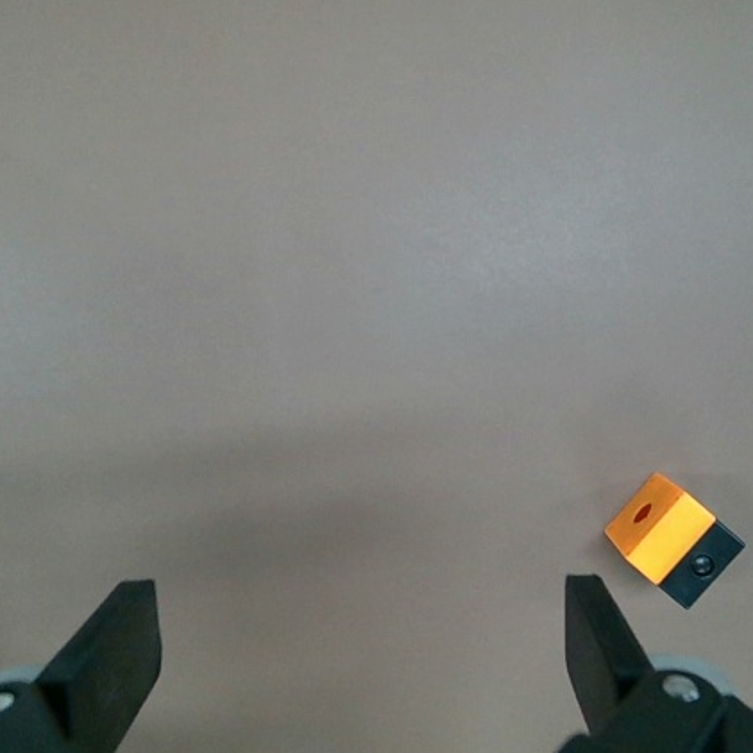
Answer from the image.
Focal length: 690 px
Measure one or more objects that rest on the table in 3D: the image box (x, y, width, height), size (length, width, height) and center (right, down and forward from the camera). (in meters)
1. orange and black block: [605, 474, 139, 134]; [0.075, 0.071, 0.074]; [0.242, 0.131, 0.574] m

